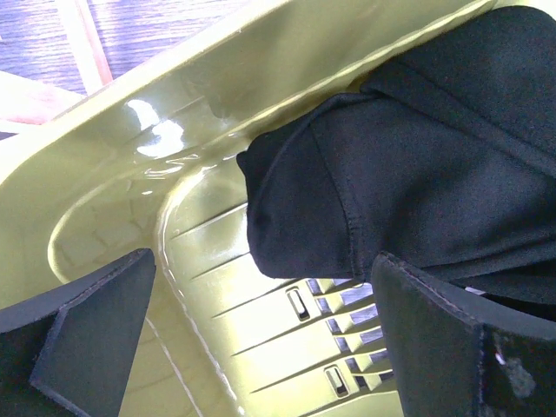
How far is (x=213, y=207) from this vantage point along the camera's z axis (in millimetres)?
263

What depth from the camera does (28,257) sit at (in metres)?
0.147

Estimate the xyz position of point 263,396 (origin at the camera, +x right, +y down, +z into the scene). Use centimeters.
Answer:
(-1.1, 14.0, 27.7)

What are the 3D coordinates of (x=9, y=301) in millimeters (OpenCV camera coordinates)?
(-104, 36, 141)

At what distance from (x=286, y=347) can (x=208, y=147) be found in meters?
0.153

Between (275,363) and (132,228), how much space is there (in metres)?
0.141

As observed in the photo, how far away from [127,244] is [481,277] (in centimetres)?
20.1

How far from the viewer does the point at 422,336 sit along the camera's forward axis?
10.2 centimetres

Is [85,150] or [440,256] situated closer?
[85,150]

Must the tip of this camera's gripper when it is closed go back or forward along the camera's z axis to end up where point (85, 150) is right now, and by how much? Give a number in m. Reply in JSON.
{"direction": "back", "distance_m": 0.020}

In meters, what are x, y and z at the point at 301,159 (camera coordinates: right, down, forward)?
(0.013, -0.028, 0.214)

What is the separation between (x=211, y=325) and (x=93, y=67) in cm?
20.8

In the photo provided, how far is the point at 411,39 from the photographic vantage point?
0.193 metres

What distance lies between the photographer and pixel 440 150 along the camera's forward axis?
0.628 feet

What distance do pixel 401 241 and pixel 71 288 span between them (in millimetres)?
160

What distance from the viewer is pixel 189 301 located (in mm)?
271

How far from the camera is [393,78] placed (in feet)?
0.659

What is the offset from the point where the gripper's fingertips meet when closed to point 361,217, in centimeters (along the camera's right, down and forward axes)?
(5.4, -1.5, 6.3)

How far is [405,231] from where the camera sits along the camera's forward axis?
0.202 m

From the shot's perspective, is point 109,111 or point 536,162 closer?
point 109,111

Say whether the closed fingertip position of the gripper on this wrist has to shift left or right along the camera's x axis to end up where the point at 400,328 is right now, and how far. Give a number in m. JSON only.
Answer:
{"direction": "right", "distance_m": 0.046}

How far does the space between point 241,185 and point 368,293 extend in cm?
11.5

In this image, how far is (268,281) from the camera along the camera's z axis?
0.875ft

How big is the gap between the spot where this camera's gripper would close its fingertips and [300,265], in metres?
0.082

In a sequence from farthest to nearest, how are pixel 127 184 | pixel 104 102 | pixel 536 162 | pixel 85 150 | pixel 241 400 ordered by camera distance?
pixel 241 400 → pixel 127 184 → pixel 536 162 → pixel 85 150 → pixel 104 102

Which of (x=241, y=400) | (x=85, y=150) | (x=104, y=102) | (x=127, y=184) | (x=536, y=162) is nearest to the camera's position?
(x=104, y=102)

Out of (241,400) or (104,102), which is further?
(241,400)
